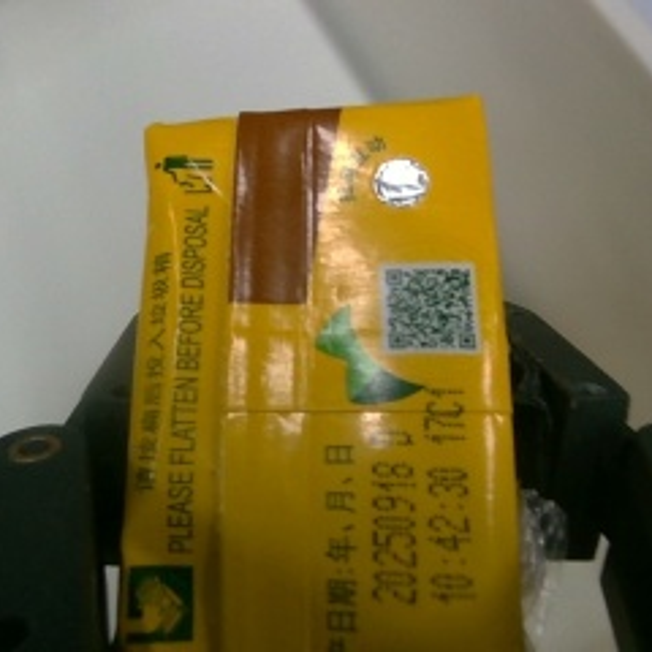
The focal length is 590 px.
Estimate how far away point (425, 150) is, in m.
0.09
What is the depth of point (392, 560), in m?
0.07
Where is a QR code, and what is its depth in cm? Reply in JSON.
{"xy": [430, 292], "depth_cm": 7.8}
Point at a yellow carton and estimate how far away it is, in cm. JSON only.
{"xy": [321, 512], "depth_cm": 6.7}
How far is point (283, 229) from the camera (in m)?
0.09
